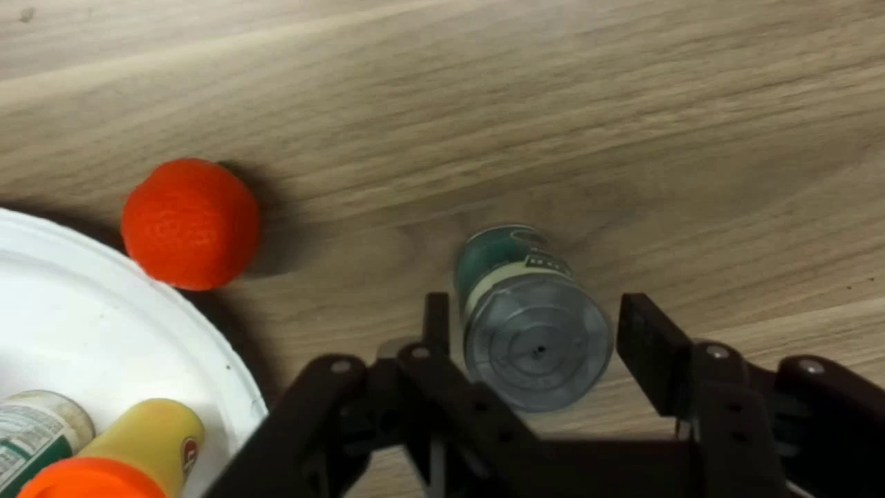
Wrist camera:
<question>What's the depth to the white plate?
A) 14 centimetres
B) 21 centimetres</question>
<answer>B</answer>
